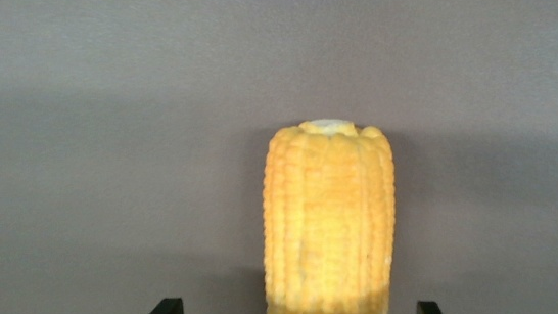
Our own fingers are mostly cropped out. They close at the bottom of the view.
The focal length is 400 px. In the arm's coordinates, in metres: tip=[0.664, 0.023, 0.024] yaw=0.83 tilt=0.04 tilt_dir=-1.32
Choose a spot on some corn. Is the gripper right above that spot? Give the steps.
Corn: pixel (328, 182)
Going straight down, the gripper lands at: (303, 310)
Offset right in the image ≈ 0.011 m
Offset up in the image ≈ 0.058 m
Image right, in the arm's axes = (cos(yaw), sin(yaw)) = (cos(0.83), sin(0.83)) = (0.675, 0.738)
Image up, in the arm's axes = (-sin(yaw), cos(yaw)) = (-0.738, 0.675)
Move = offset right × image right + offset up × image up = 0.011 × (0.675, 0.738) + 0.058 × (-0.738, 0.675) = (-0.035, 0.047) m
Target = tip + move = (0.664, 0.023) + (-0.035, 0.047) = (0.629, 0.070) m
Distance to move = √((-0.035)² + 0.047²) = 0.059 m
Lined up (within 0.02 m)? 0.059 ≥ 0.02, so no
